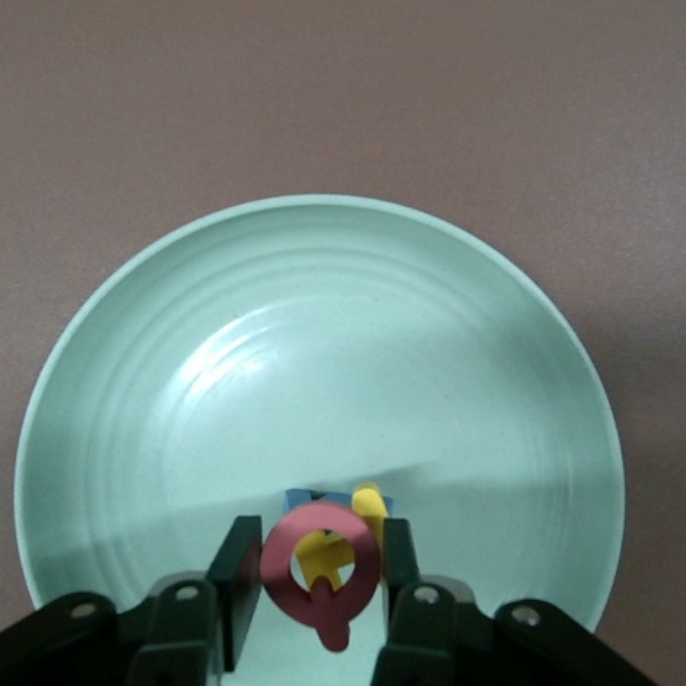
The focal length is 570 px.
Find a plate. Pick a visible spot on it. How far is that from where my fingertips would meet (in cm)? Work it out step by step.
Where the fingertips would meet: at (320, 567), depth ≈ 16.4 cm
Plate: at (330, 343), depth ≈ 20.7 cm
Forward = object depth - fingertip depth = 20.7 - 16.4 = 4.3 cm
Right of the fingertips ≈ 0.1 cm
Down from the fingertips ≈ -6.6 cm
Straight-line distance = √(forward² + right² + down²) = √(4.3² + 0.1² + (-6.6)²) = 7.9 cm
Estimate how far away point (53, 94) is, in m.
0.210
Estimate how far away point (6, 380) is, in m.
0.212
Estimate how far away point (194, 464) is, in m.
0.208
